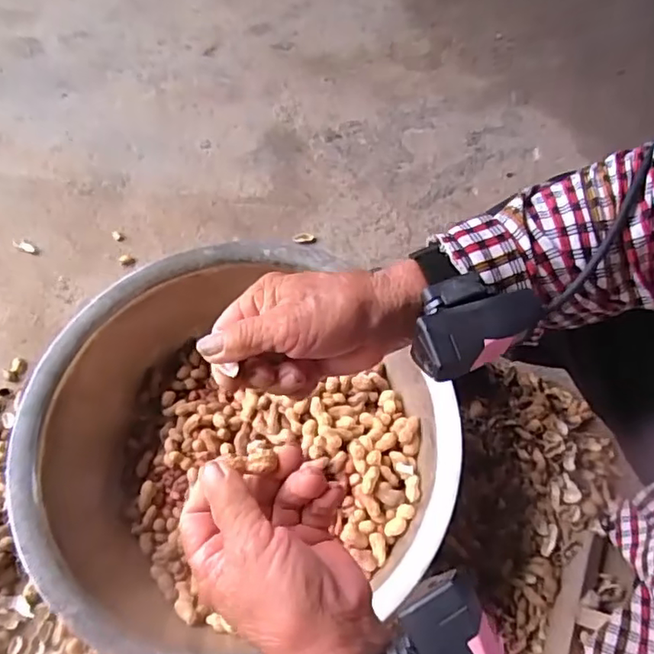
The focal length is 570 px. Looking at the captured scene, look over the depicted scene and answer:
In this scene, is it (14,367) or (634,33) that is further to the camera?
(634,33)

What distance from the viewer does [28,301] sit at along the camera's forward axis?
820mm

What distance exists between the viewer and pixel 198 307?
2.501 feet

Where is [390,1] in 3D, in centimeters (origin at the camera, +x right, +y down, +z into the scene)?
(11.3, -58.4, 102.5)

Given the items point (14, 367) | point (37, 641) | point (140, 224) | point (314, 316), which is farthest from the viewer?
point (140, 224)

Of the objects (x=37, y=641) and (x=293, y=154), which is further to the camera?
(x=293, y=154)

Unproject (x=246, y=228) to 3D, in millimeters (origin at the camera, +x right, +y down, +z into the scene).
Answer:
(-124, -152, 884)

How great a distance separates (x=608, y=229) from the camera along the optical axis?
0.322 m

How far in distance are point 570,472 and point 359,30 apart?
0.821 m

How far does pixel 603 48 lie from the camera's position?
38.83 inches

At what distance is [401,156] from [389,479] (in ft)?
1.760

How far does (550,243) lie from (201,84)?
84.5 cm

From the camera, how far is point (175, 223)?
88.0 centimetres

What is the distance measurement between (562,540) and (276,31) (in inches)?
36.85

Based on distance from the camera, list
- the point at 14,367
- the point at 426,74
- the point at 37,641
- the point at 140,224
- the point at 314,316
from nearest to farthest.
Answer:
the point at 314,316 < the point at 37,641 < the point at 14,367 < the point at 140,224 < the point at 426,74

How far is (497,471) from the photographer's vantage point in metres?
0.688

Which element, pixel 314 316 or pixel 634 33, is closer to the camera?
pixel 314 316

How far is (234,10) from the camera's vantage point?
3.440 ft

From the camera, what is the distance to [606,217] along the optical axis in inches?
12.82

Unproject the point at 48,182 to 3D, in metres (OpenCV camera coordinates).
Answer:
(-0.441, -0.229, 0.903)

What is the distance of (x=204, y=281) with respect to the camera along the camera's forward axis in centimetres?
72.3

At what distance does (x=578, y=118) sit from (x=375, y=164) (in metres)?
0.344

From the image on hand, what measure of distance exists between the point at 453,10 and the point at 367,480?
2.738 feet
